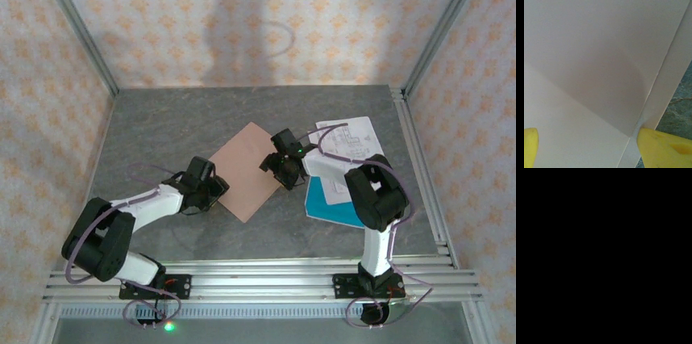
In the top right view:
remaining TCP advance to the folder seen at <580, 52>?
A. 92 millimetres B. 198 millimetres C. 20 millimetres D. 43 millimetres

C

